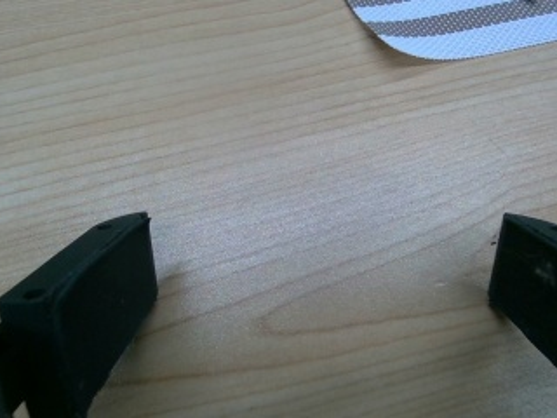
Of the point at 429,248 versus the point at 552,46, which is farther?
the point at 552,46

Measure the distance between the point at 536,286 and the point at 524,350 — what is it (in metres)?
0.029

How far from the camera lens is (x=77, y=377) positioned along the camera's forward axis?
6.3 centimetres

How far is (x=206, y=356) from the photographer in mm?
94

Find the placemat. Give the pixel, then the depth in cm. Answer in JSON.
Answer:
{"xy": [493, 26], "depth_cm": 14.5}

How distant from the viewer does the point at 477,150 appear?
0.120 m

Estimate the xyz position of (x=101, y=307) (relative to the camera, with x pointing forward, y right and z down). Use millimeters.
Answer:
(70, -32, 18)

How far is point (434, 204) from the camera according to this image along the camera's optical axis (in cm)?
11.1

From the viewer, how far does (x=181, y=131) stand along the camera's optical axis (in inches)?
4.91

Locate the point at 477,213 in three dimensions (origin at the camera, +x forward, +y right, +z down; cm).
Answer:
(11.0, 5.9, 0.1)

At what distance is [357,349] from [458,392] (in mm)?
25

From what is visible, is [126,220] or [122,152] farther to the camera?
[122,152]

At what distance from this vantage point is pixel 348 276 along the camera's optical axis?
0.102 metres

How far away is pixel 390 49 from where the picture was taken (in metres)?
0.141

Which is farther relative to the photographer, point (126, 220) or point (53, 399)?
point (126, 220)

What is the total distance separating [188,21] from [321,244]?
0.345 feet

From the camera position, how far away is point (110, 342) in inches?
2.84

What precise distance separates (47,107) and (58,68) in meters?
0.018
